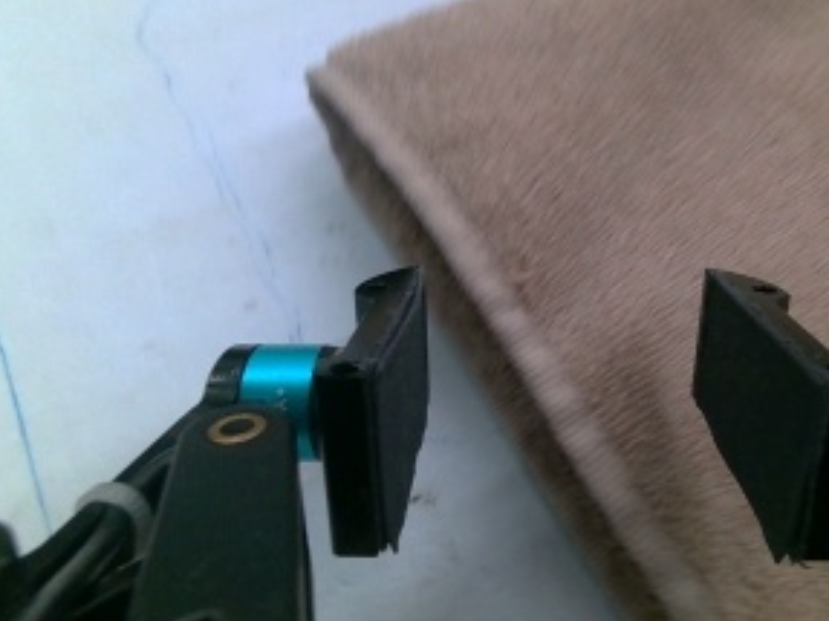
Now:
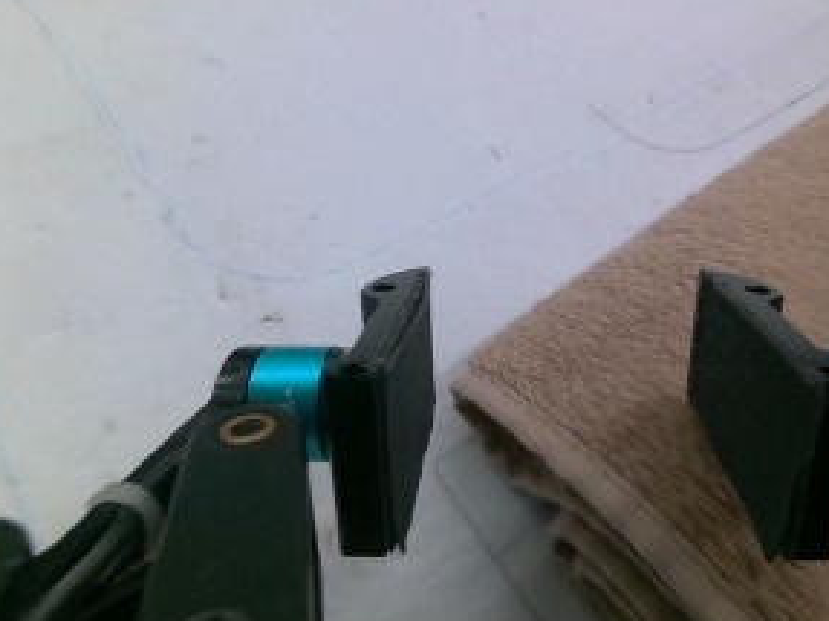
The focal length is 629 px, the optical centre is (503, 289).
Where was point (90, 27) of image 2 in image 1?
[216, 75]
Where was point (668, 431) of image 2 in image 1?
moved
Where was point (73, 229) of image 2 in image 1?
[187, 351]
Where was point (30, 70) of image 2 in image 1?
[148, 132]
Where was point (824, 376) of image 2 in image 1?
on the gripper
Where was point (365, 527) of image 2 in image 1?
on the gripper
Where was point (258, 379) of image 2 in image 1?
on the gripper
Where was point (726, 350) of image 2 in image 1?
on the gripper
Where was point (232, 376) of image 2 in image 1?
on the gripper
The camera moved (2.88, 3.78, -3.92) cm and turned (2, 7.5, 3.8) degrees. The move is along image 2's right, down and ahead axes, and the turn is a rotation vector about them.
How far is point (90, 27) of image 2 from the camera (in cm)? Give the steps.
Match in image 1: (216, 75)
Lens distortion: small
Without the rotation = (216, 75) rotated by (-2, -7.5, -3.8) degrees = (99, 108)
Disparity in y = 108 - 27 = 81 px
Pixels from centre = 108 - 289 = -181 px
Depth = (focal length · move down - pixels from centre · move ahead) / disparity = (629 · 3.78 - (-181) · (-3.92)) / 81 = (2377.62 - 709.52) / 81 = 1668.1 / 81 = 20.6 cm
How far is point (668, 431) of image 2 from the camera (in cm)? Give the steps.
Match in image 1: it moved, so can't triangulate
Depth by eye ≈ 11.0 cm
